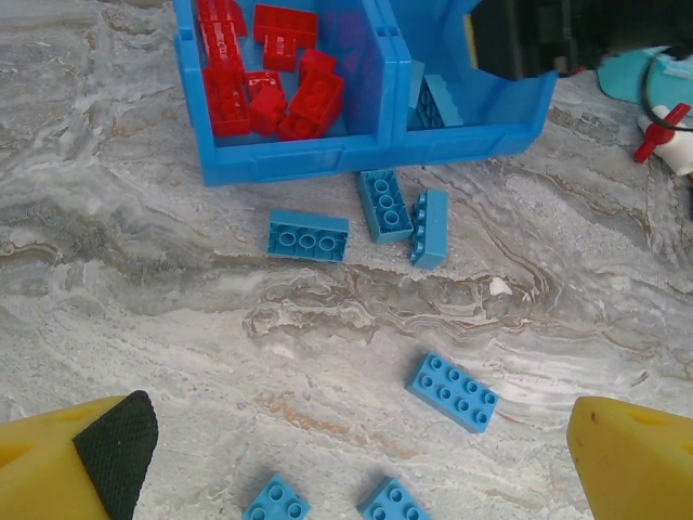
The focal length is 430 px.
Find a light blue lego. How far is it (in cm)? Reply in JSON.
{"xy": [388, 219], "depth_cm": 37.3}
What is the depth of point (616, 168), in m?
0.476
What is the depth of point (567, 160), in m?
0.466
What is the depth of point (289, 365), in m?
0.324
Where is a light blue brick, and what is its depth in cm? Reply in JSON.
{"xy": [429, 237], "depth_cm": 35.5}
